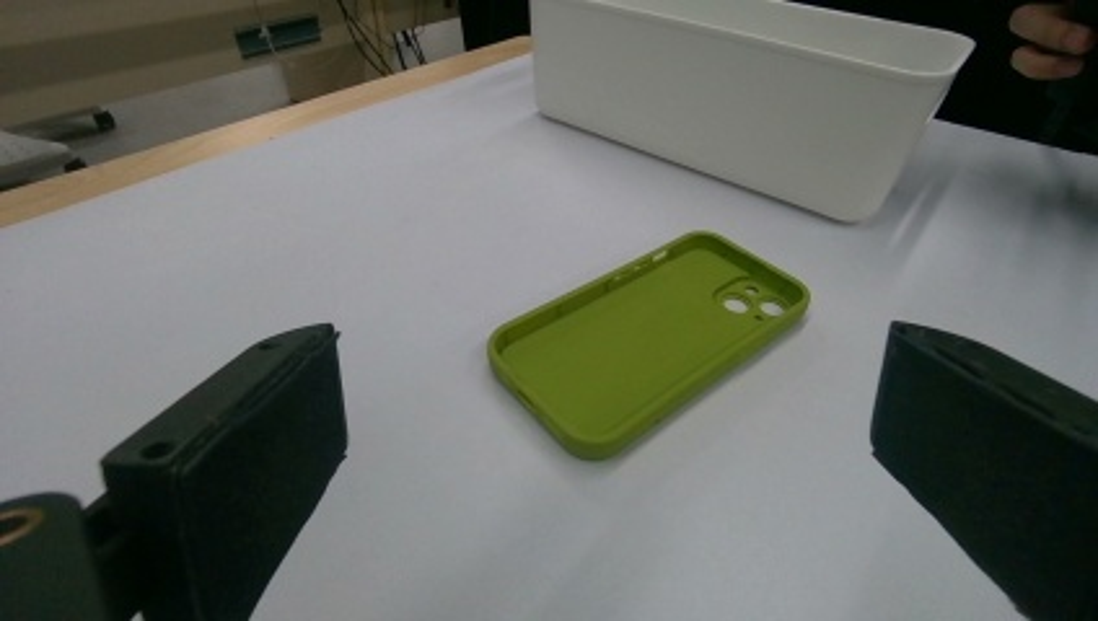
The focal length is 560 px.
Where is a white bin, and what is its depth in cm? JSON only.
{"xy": [780, 94], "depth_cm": 32.1}
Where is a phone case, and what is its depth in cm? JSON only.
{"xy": [604, 358], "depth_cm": 25.3}
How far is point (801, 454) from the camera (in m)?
0.218
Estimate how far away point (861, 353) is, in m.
0.261
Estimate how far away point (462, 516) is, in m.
0.195
